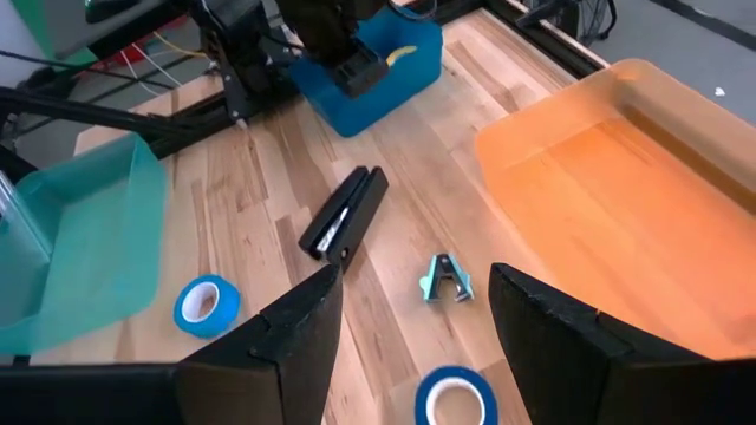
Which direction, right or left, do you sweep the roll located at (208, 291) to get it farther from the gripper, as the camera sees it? Left.
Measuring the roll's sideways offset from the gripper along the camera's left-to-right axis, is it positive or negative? Negative.
